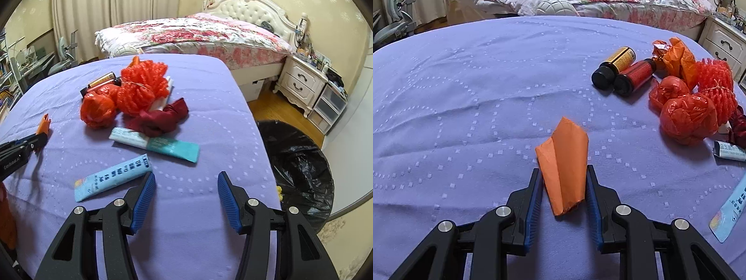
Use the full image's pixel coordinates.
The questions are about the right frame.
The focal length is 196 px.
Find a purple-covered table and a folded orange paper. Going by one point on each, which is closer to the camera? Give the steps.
Purple-covered table: at (448, 103), depth ≈ 16.6 cm
Folded orange paper: at (566, 148), depth ≈ 11.5 cm
Compare the depths: 11.5 < 16.6
Closer: folded orange paper
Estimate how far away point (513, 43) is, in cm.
24.5
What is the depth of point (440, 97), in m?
0.171
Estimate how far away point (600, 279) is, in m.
0.086
